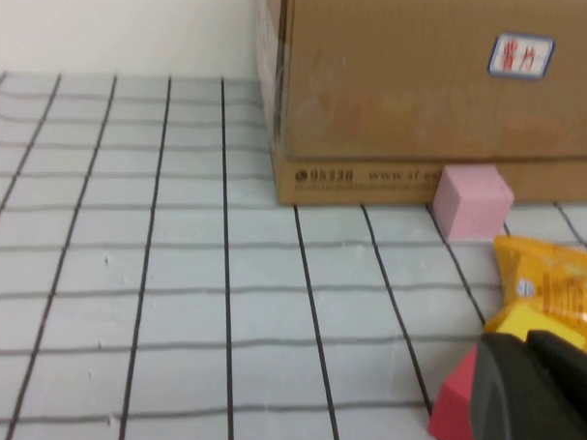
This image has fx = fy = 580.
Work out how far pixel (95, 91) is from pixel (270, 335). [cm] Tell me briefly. Looks like 34.1cm.
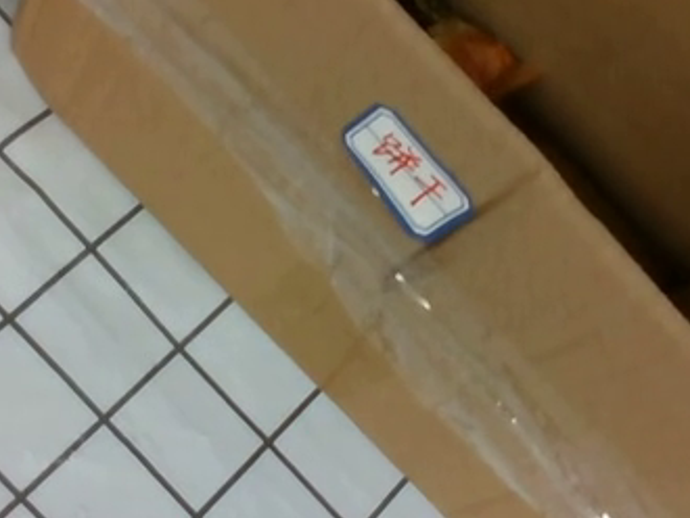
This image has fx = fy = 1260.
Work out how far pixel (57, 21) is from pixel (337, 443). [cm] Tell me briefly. Looks like 17.9cm.
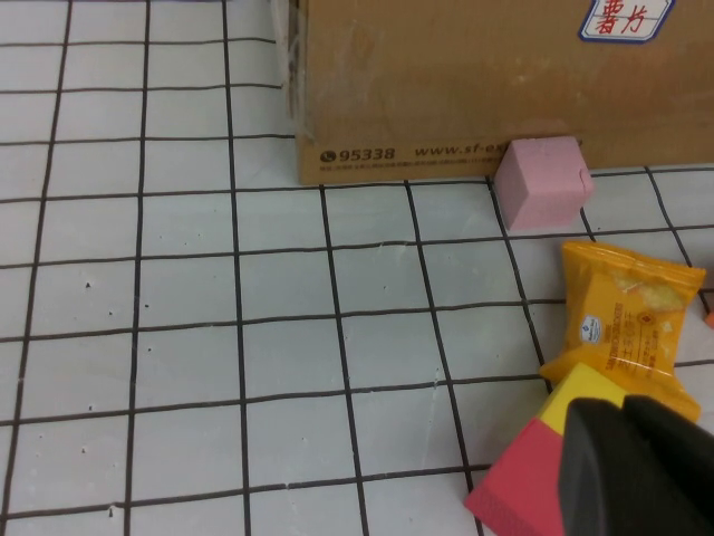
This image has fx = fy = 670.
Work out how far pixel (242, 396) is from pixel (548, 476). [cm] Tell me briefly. Looks like 14.2cm.
